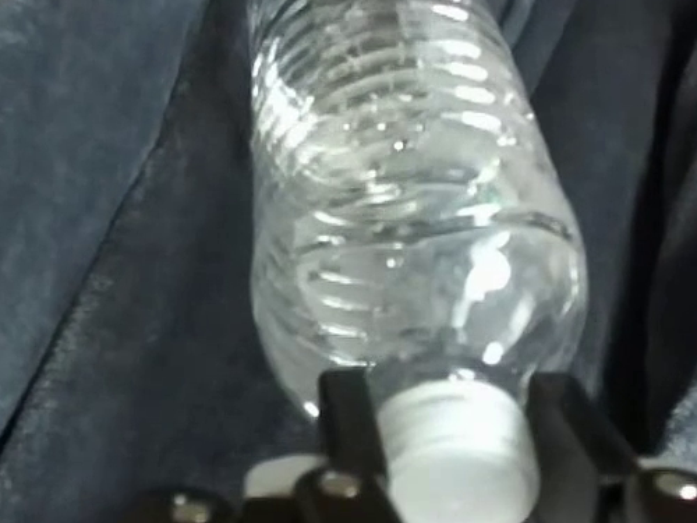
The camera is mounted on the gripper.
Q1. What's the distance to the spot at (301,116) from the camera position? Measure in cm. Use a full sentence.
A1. In this image, the depth of the spot at (301,116) is roughly 20.3 cm.

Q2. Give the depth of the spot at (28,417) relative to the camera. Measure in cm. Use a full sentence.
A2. The spot at (28,417) is at a depth of 19.2 cm.

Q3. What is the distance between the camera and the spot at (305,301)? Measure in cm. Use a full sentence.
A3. The spot at (305,301) lies at roughly 18.2 cm from the camera.

